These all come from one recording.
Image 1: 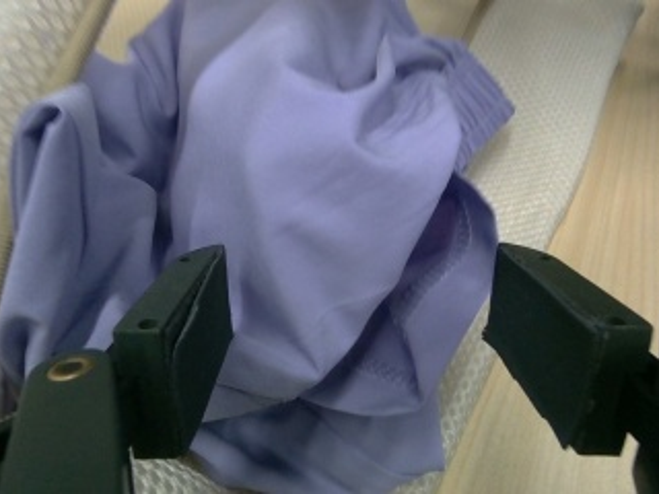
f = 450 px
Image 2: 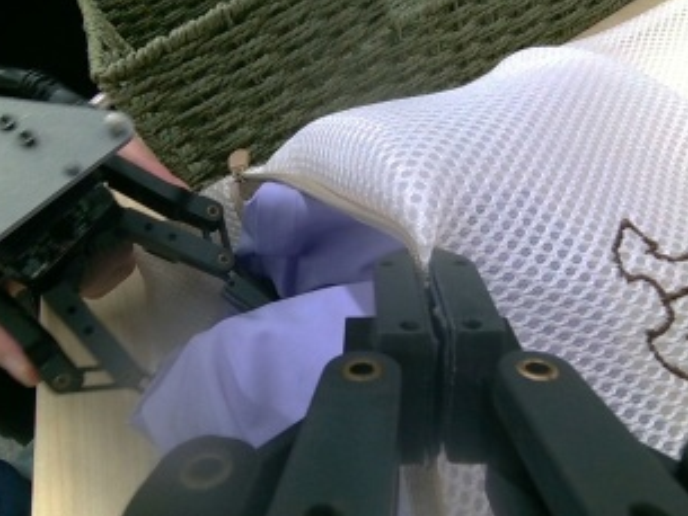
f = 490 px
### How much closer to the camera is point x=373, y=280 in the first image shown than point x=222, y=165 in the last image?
0.156 meters.

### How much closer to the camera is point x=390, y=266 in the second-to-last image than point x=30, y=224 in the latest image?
0.059 meters.

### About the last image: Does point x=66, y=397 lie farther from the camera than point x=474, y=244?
Yep.

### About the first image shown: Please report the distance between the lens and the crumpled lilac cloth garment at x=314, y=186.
Roughly 0.127 meters.

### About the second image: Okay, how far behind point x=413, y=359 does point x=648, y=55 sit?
Roughly 0.203 meters.

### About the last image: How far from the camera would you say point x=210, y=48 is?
Roughly 0.245 meters.

